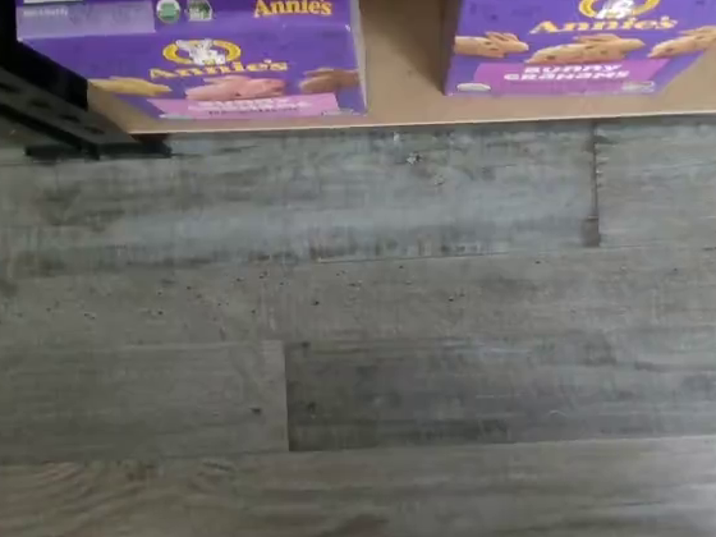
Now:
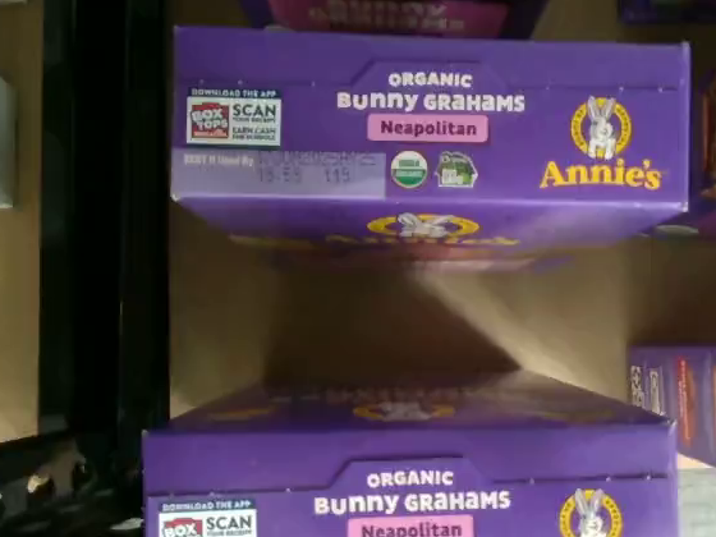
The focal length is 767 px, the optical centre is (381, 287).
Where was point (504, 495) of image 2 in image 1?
out of view
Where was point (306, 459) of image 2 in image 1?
out of view
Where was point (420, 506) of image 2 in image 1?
out of view
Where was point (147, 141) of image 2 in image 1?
out of view
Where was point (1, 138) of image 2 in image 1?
out of view
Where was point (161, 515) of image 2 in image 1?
out of view
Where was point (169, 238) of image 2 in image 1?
out of view
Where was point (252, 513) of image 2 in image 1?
out of view
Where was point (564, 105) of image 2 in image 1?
out of view
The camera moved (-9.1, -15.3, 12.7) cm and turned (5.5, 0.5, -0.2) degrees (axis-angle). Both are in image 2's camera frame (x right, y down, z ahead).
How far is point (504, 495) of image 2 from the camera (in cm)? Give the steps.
In image 1: out of view, so can't triangulate
Estimated depth ≈ 19.5 cm
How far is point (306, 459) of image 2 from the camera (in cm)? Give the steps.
In image 1: out of view, so can't triangulate
Estimated depth ≈ 19.6 cm
